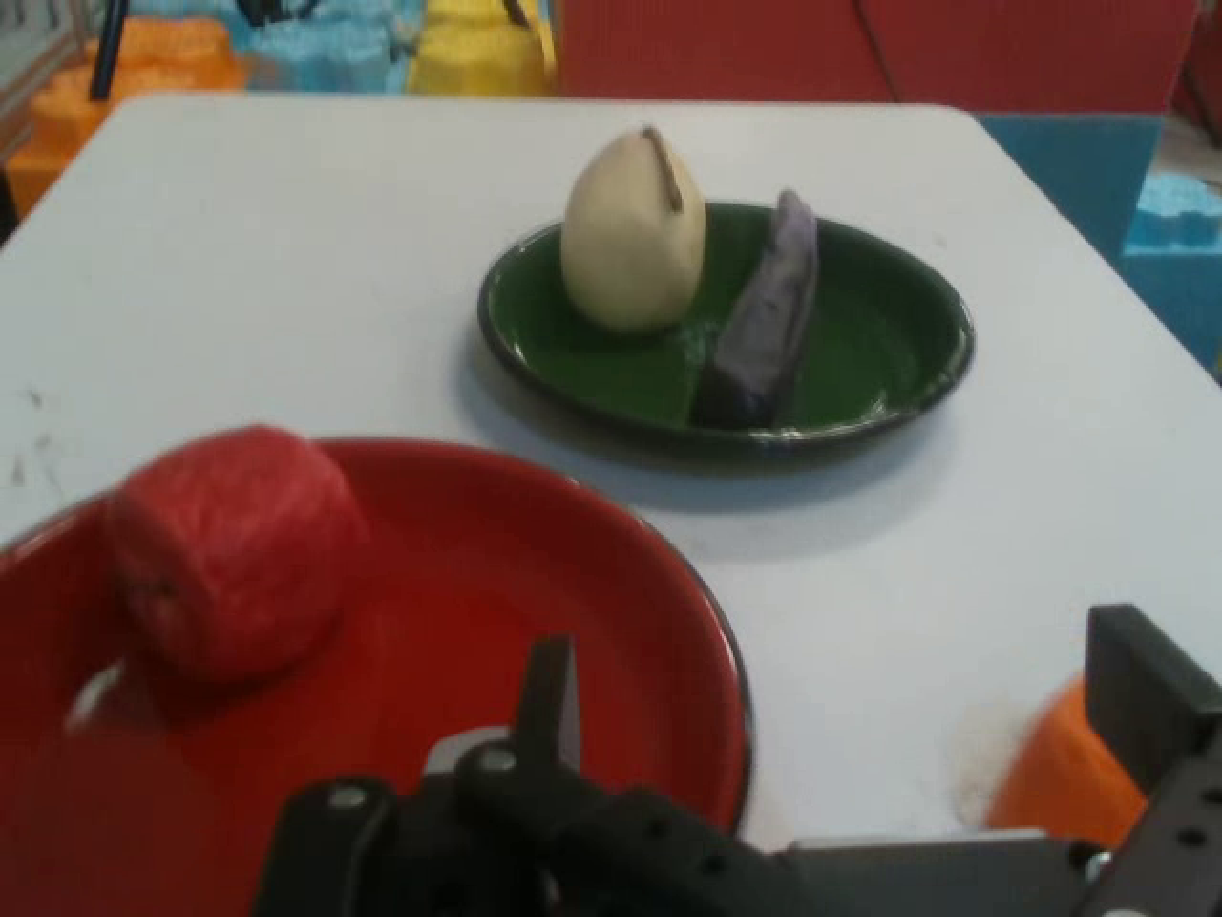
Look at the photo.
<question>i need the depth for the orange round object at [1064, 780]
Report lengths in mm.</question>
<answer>308 mm.</answer>
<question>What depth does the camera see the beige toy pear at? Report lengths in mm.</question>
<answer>511 mm.</answer>
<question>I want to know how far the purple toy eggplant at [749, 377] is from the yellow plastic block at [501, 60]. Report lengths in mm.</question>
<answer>706 mm.</answer>
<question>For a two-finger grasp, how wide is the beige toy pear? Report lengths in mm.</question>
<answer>66 mm.</answer>
